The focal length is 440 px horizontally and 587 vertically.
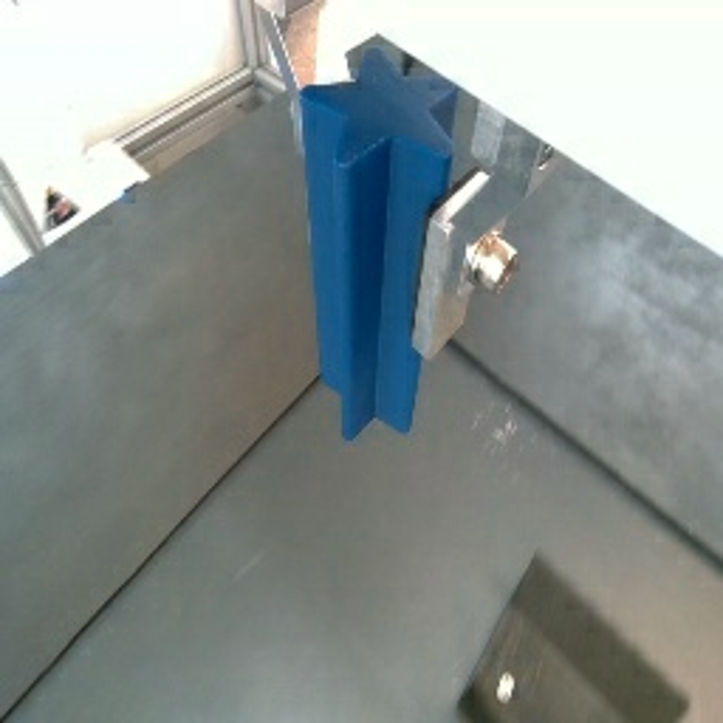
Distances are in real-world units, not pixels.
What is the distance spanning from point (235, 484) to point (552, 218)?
37.9cm

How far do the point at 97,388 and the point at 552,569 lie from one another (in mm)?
388

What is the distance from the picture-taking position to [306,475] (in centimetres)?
43.5

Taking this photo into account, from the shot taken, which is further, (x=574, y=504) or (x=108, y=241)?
(x=574, y=504)

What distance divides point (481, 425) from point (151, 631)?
0.34 metres

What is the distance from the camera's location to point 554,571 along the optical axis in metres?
0.35

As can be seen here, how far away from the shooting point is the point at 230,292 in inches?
16.86

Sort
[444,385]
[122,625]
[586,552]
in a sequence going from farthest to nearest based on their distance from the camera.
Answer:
1. [444,385]
2. [586,552]
3. [122,625]

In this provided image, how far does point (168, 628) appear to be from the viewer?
368 mm

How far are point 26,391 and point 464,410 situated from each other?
15.49 inches

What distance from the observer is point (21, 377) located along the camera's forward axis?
33.8 centimetres

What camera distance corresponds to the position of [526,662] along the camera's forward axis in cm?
34.7

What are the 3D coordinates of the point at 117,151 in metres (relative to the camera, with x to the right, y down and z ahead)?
(-0.365, -0.249, 0.679)

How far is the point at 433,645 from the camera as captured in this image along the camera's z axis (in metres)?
0.36

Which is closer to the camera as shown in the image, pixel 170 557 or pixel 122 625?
pixel 122 625

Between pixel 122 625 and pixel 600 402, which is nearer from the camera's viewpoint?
pixel 122 625

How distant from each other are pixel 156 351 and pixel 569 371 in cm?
39.5

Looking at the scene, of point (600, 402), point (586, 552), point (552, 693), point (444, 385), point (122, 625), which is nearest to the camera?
point (552, 693)

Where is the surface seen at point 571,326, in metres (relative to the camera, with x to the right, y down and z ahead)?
(0.220, -0.029, 0.442)

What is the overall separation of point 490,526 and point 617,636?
11.5 centimetres

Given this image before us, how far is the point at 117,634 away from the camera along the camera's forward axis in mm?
366

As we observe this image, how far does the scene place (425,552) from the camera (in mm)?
397

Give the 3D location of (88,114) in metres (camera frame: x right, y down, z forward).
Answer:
(-0.435, -0.310, 0.721)
